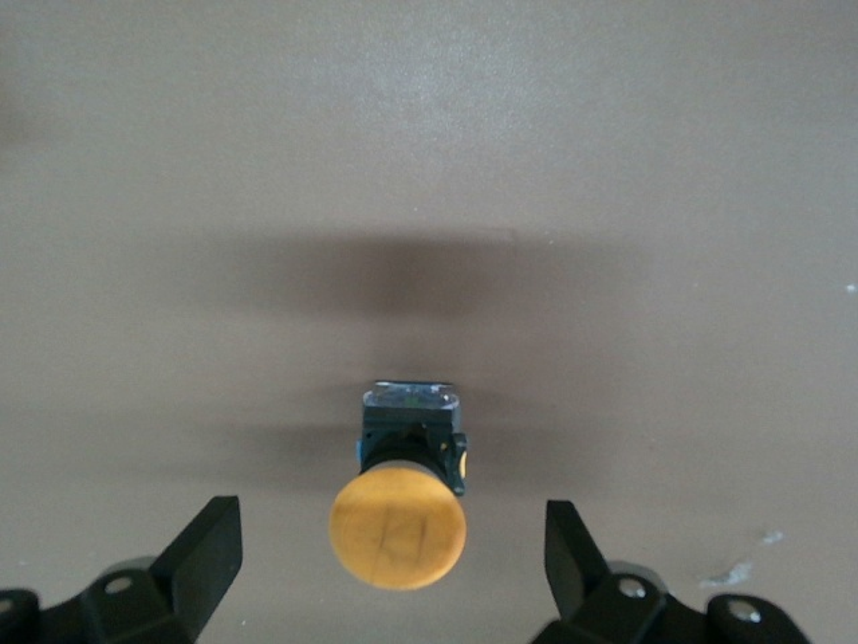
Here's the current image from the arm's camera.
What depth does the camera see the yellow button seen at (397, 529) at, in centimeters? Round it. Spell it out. Fourteen centimetres.
